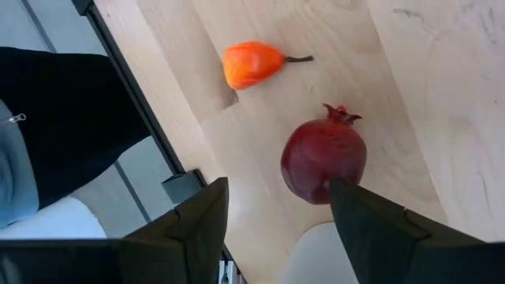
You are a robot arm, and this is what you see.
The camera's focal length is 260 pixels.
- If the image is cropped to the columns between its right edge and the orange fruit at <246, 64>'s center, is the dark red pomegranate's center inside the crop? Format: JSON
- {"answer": "yes"}
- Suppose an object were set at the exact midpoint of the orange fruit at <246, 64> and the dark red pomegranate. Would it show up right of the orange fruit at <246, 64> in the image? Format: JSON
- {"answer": "yes"}
